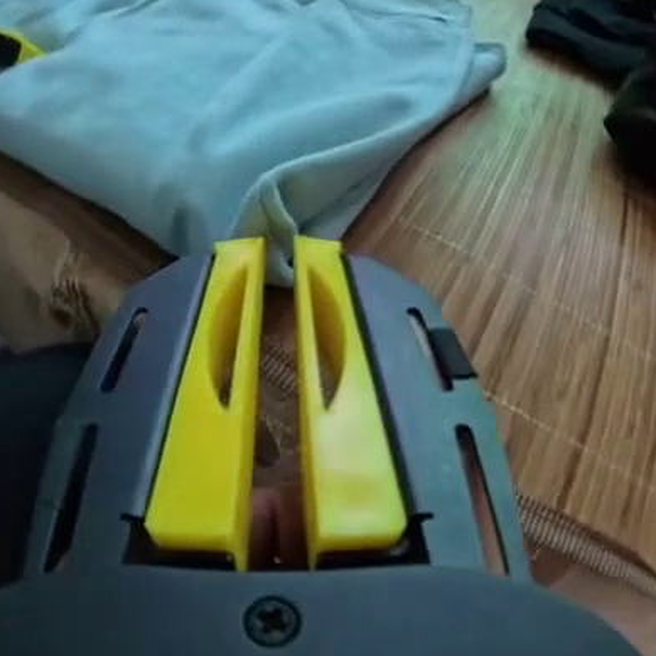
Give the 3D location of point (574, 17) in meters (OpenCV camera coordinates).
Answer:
(0.266, -0.310, 0.385)

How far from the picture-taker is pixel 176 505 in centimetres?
6.5

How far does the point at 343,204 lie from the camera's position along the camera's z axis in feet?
0.707

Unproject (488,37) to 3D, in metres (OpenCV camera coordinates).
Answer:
(0.151, -0.255, 0.361)

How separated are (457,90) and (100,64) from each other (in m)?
0.217

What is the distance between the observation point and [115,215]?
210mm

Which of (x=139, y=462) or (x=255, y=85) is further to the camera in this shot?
(x=255, y=85)

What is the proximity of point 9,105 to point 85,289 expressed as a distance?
12.6 cm

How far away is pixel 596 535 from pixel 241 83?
262 mm

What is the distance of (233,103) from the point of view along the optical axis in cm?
21.0

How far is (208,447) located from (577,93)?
402 mm

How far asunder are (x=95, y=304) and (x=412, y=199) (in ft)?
0.554

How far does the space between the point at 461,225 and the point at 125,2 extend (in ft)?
0.987

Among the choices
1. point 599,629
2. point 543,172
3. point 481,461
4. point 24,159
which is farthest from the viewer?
point 543,172

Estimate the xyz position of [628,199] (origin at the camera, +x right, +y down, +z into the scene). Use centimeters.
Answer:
(19.6, -7.6, 26.3)

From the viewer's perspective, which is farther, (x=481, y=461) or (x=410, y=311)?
(x=410, y=311)

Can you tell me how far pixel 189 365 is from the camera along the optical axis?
8.4 centimetres

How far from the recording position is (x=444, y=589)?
0.053m

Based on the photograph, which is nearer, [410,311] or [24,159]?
[410,311]

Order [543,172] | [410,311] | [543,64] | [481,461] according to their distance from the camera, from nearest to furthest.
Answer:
1. [481,461]
2. [410,311]
3. [543,172]
4. [543,64]

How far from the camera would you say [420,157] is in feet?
0.846

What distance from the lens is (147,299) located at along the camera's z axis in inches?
3.70

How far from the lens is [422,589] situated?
0.174 feet
